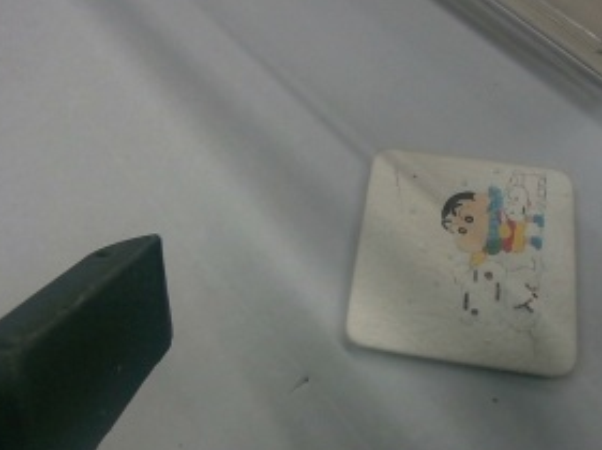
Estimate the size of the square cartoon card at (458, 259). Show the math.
Physical span ≈ 5.9 cm
Opposite edges: (357, 245), (574, 276)
Apparent span = √((574 − 357)² + (276 − 245)²) = 219 px
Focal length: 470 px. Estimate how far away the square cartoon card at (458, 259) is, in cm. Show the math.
Depth = focal length × physical span / apparent span = 470 × 5.9 / 219 = 12.7 cm
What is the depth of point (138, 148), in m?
0.148
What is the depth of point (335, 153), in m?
0.144
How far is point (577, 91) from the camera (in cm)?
15.0
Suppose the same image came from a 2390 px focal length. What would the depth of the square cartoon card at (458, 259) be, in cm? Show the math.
Depth = focal length × physical span / apparent span = 2390 × 5.9 / 219 = 64.4 cm
